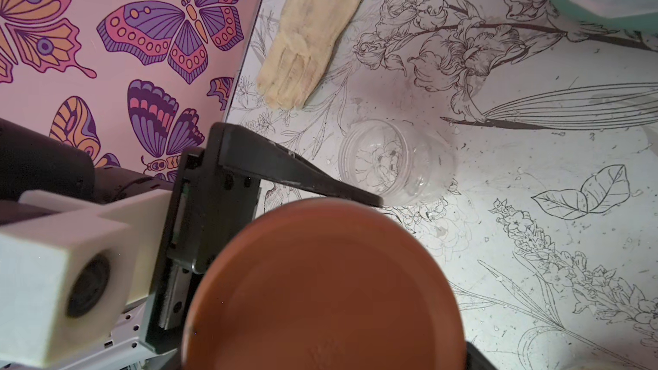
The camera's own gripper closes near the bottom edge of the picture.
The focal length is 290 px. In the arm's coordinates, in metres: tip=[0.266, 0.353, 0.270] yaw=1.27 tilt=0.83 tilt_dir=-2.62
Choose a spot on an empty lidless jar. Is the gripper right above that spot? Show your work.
Empty lidless jar: at (392, 161)
Spot straight below the gripper: (326, 361)
Offset right in the picture ~ -0.039 m, ignoring height (the point only appears right of the landing spot because of the viewpoint)
Offset up in the picture ~ 0.085 m
Picture right, in the arm's axes = (cos(yaw), sin(yaw)) = (cos(1.27), sin(1.27)) = (0.296, 0.955)
Picture up, in the arm's axes = (-sin(yaw), cos(yaw)) = (-0.955, 0.296)
Move = offset right * picture right + offset up * picture up = -0.039 * (0.296, 0.955) + 0.085 * (-0.955, 0.296) = (-0.093, -0.012) m
New position = tip + move = (0.266, 0.353) + (-0.093, -0.012) = (0.173, 0.341) m
Length of the move = sqrt((-0.093)**2 + (-0.012)**2) = 0.094 m
Lined up (within 0.02 m)? 0.094 >= 0.02, so no
